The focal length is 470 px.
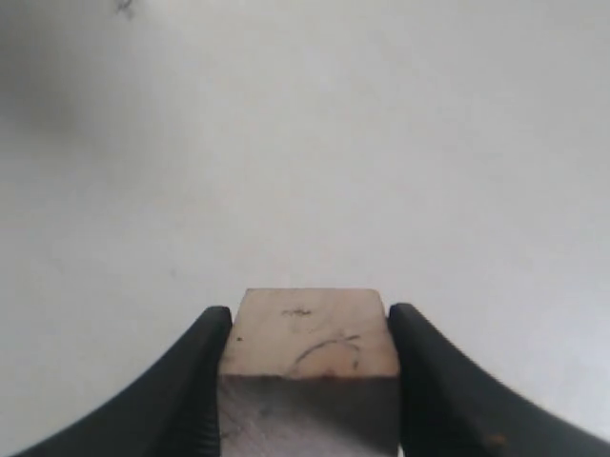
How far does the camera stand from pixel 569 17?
0.191 metres

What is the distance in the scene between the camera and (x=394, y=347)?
9.5cm

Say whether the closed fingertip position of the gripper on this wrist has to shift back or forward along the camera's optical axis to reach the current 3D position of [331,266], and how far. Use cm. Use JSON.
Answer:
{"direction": "forward", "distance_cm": 9.0}

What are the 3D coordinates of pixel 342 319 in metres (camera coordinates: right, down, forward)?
(0.009, 0.024, 0.105)

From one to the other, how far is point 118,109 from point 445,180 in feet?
0.455

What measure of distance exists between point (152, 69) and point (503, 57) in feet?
0.463

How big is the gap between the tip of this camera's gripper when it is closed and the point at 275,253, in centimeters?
8.9

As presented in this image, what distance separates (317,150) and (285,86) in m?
0.029

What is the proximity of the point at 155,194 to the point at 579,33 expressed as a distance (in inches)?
7.34

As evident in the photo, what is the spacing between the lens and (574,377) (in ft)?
0.756

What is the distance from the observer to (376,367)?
0.285ft

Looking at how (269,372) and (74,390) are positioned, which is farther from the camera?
(74,390)

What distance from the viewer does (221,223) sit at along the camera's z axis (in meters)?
0.202

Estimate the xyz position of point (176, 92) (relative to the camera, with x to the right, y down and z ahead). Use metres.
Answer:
(-0.050, -0.047, 0.187)

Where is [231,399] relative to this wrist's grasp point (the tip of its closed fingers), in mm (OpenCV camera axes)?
(-15, 1, -34)

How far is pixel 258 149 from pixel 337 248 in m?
0.056

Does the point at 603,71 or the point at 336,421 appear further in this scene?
the point at 603,71

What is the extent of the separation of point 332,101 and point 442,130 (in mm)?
49

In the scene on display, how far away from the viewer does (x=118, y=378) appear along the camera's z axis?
0.213 metres

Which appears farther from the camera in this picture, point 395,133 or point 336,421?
point 395,133

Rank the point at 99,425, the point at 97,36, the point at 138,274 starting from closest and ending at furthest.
the point at 99,425 → the point at 97,36 → the point at 138,274

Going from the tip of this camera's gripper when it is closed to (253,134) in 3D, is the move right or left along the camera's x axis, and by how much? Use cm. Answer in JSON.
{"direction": "left", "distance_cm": 2.2}

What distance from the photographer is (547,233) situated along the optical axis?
21.4 centimetres

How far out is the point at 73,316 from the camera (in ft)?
0.674

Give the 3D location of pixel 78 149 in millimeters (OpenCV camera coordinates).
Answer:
(-90, -24, 190)

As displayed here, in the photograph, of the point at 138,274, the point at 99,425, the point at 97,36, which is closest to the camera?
the point at 99,425

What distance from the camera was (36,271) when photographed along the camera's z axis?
0.200 meters
